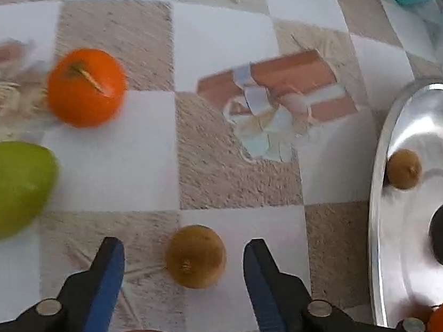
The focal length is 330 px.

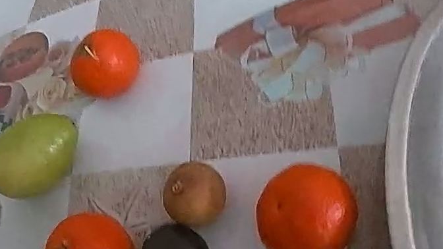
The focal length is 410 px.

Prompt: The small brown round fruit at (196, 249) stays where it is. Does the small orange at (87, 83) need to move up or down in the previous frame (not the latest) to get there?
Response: down

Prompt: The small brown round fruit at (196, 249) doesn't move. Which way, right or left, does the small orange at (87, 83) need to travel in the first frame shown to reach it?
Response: right

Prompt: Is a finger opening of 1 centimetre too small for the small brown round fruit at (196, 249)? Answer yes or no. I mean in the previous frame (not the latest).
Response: yes

